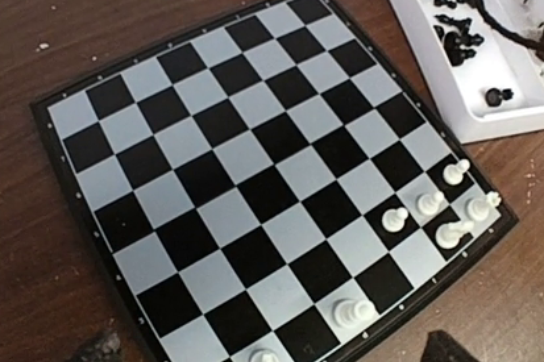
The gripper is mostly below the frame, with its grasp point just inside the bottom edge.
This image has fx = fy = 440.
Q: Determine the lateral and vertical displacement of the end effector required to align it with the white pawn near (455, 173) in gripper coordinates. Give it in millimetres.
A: Move the gripper 137 millimetres to the right and 74 millimetres down.
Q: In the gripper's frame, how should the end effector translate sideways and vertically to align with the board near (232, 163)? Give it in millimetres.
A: To line the gripper up with the board near (232, 163) in its own frame, it should move 29 millimetres to the left and 64 millimetres down.
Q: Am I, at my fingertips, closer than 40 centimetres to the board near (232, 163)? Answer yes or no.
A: Yes.
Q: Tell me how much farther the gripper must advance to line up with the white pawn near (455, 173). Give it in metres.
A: Approximately 0.21 metres.
